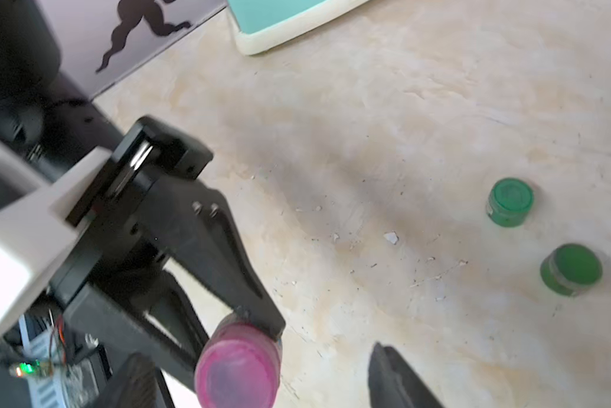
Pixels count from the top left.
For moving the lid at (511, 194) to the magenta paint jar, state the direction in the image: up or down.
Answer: down
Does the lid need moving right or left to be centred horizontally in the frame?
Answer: left
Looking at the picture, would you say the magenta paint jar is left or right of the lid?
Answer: left
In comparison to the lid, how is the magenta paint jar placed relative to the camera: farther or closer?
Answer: closer
